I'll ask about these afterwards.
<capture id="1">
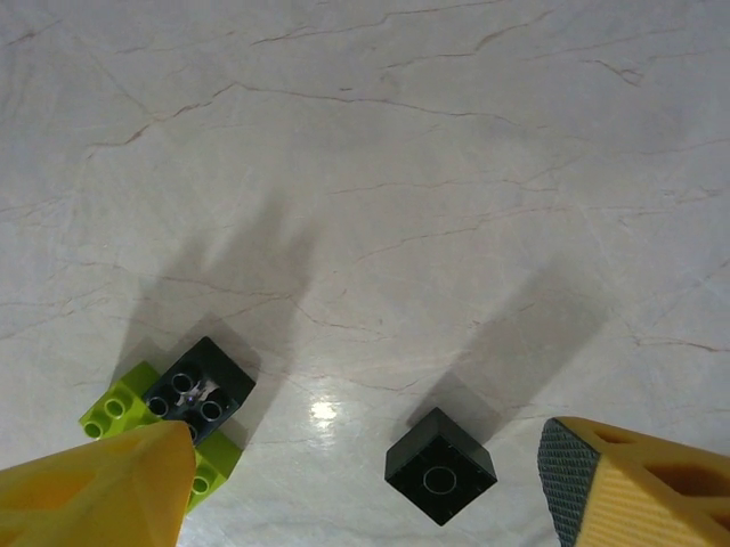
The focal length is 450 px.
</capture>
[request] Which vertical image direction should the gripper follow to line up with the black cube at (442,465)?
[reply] down
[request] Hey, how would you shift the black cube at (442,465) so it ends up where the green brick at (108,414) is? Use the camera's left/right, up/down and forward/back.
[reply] 13.7 cm to the left; 1.8 cm up; 0.8 cm forward
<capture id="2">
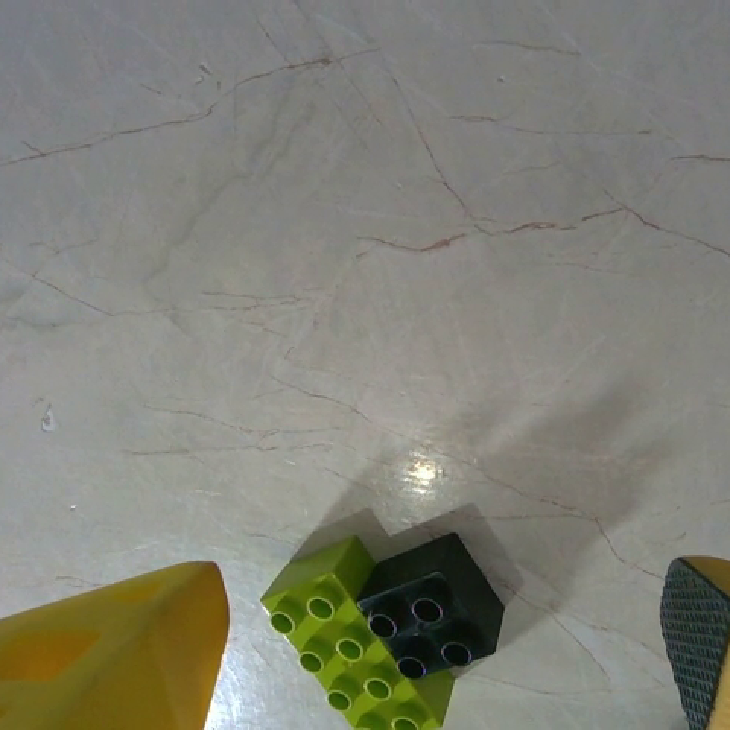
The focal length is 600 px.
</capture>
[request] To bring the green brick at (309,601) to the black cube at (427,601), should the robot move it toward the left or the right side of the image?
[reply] right
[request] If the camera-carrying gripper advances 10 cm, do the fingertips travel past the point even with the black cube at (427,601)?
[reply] yep
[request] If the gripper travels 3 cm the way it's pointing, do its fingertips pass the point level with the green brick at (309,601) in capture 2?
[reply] nope
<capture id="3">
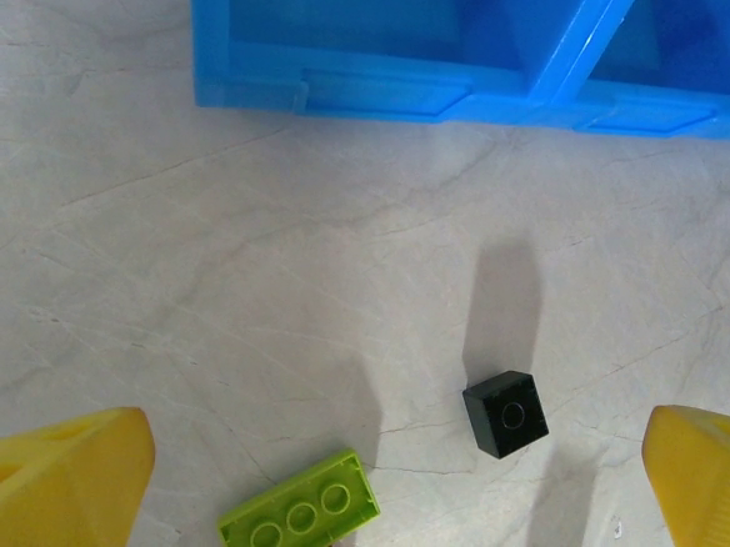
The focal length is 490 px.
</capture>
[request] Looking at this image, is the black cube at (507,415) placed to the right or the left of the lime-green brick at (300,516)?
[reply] right
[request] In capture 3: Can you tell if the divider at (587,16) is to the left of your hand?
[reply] nope
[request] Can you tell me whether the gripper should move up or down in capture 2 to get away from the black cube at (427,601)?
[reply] up
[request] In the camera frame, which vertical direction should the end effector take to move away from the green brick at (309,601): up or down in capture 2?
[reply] up
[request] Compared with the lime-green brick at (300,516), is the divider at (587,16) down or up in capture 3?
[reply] up
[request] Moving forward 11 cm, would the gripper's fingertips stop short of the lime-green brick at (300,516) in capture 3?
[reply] nope
